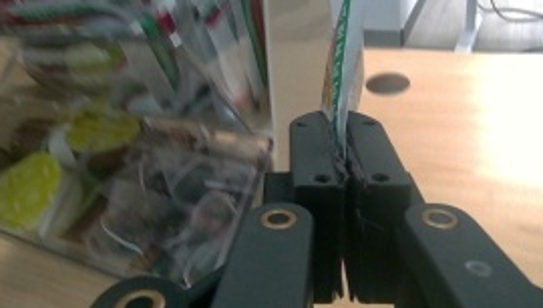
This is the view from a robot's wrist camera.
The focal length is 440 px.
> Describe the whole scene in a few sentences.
A black two-jawed gripper is holding a thin item with a green and white edge above a light wooden table. To the left is a clear container with assorted items inside, some of them yellow-green, and more blurry items stand behind it. Part of the floor and a cable can be seen in the background at the top right.
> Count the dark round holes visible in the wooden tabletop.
There is one dark round hole in the tabletop.
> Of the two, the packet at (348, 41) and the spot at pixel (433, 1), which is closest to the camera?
The packet at (348, 41)
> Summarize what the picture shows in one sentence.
The picture shows a black gripper holding a thin green and white item over a wooden table, next to a clear container of assorted items.
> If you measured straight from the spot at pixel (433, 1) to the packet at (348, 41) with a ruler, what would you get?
245.7 cm
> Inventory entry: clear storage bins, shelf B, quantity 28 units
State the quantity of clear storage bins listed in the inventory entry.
The listed quantity is 28 units.
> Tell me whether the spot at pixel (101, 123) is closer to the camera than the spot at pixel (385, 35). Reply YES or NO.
YES
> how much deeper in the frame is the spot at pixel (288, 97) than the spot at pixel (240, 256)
16.8 cm
